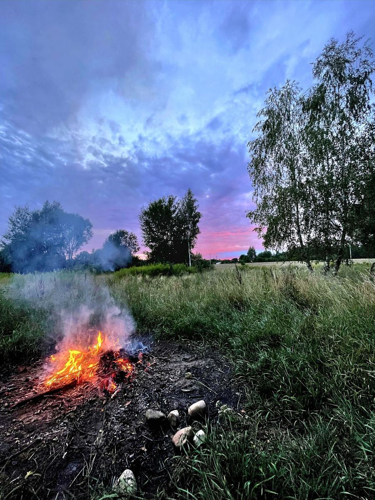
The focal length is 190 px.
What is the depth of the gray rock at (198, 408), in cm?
166.4
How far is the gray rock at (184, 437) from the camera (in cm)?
141.8
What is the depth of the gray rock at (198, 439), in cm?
135.8
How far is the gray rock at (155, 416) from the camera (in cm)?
161.2
